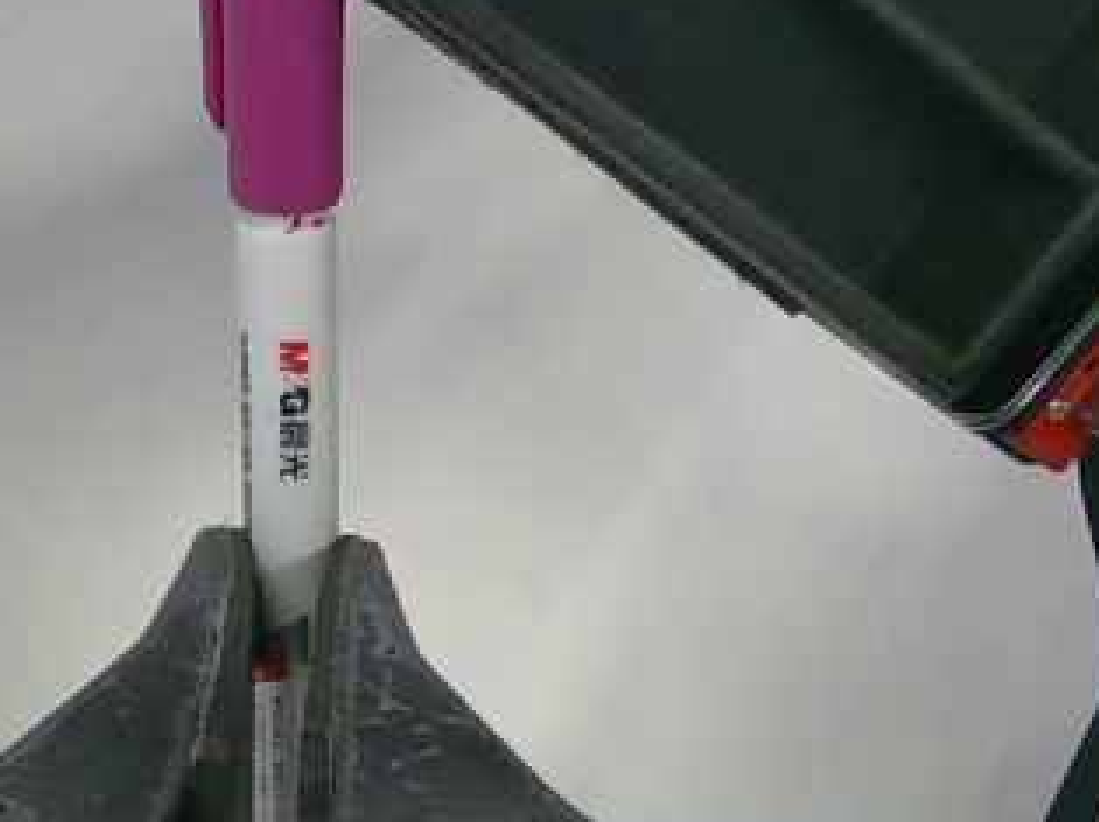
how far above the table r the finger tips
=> 201 mm.
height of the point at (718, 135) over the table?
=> 256 mm.
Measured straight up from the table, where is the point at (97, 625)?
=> 0 mm.
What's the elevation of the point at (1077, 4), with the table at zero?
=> 274 mm.
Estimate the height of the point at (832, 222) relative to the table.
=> 253 mm.
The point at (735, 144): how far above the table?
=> 256 mm.
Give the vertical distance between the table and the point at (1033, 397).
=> 251 mm.
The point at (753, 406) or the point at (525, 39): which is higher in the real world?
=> The point at (525, 39).
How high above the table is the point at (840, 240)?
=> 252 mm.
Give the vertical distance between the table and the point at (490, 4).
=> 259 mm.
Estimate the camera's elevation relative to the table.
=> 323 mm.
